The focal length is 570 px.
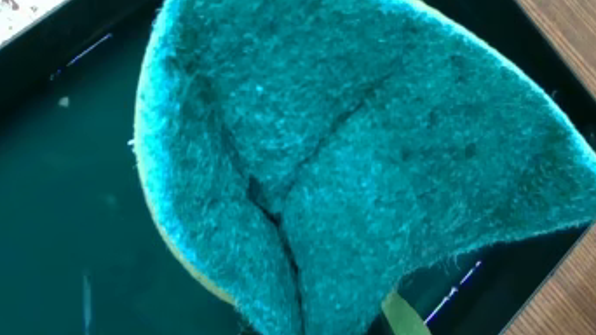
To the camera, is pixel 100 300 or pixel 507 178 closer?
pixel 507 178

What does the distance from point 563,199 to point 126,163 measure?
0.579 feet

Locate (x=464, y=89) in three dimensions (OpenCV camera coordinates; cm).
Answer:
(2.3, -1.1, 7.8)

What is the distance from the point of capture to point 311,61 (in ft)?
0.25

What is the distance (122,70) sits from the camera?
22.2 cm

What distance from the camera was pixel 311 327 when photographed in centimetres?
8.2

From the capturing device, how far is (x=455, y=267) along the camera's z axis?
0.24 m

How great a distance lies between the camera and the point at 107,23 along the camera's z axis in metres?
0.21

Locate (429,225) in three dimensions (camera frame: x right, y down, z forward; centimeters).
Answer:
(2.0, 0.9, 8.4)

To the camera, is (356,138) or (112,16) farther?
(112,16)

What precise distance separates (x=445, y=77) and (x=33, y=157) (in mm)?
180

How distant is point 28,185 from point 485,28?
0.19 m

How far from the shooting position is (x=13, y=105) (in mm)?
207

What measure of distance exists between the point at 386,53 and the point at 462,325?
0.571 feet

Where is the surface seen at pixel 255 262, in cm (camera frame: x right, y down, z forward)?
(-0.6, 1.3, 8.0)

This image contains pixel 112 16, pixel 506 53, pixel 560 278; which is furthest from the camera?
pixel 560 278

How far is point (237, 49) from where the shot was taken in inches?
2.92

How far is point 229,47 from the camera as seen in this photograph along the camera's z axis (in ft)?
0.24

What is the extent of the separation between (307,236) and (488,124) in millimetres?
31

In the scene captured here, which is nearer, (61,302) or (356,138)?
(356,138)

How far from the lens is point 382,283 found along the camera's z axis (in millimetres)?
83

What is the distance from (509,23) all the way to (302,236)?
0.18 m

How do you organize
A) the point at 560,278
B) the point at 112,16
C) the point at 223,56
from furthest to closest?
the point at 560,278 > the point at 112,16 > the point at 223,56
